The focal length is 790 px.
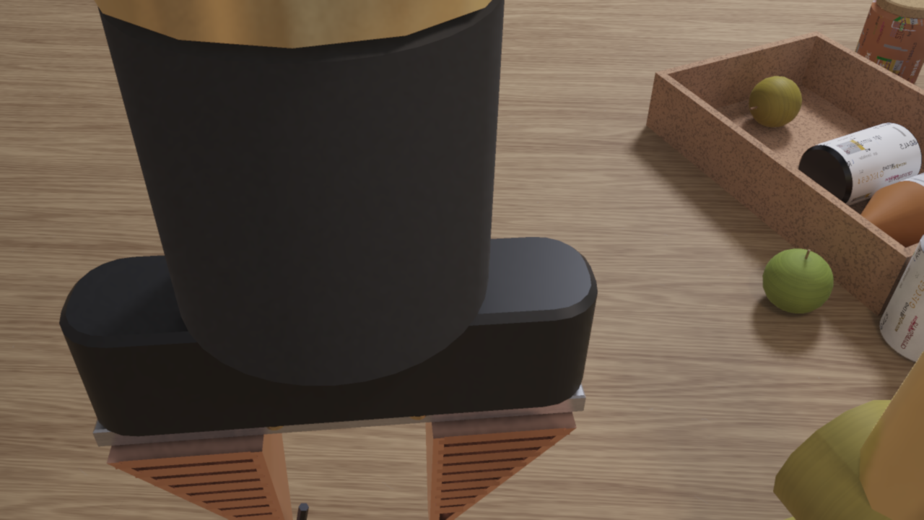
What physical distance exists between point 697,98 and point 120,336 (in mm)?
858

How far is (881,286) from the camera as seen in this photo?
0.75 metres

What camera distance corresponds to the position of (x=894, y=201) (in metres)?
0.80

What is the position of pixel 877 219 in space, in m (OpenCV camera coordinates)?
(0.415, -0.040, 0.793)

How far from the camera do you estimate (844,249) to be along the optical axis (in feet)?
2.55

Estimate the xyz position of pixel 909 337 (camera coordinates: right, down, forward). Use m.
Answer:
(0.398, 0.069, 0.706)

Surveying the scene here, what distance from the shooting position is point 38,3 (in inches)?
51.24

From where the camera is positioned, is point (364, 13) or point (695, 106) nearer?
point (364, 13)

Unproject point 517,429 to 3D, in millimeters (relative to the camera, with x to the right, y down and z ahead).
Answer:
(14, 42, 196)

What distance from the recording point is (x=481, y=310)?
6.81 inches

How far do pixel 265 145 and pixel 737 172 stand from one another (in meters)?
0.84

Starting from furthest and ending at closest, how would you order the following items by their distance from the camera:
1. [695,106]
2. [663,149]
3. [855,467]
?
[663,149], [695,106], [855,467]

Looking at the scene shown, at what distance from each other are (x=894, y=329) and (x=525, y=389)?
0.65 m

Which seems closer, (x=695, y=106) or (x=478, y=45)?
(x=478, y=45)

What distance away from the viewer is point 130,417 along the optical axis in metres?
0.18

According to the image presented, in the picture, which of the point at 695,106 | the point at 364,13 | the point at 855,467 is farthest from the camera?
the point at 695,106

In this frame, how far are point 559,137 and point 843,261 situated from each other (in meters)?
0.37

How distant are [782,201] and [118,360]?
789mm

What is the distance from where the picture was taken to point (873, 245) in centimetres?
74.3

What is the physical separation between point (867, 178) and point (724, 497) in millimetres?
416

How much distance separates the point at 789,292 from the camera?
734 millimetres

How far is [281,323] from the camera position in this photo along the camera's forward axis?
141 mm
